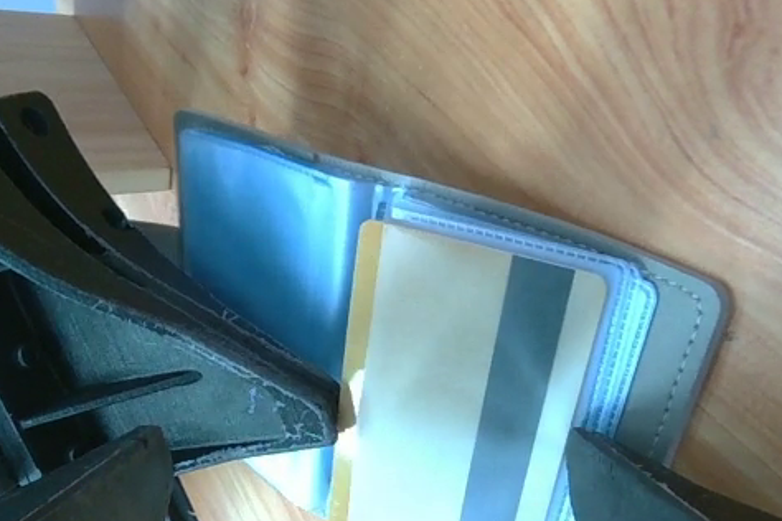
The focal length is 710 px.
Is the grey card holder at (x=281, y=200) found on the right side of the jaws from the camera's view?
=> nope
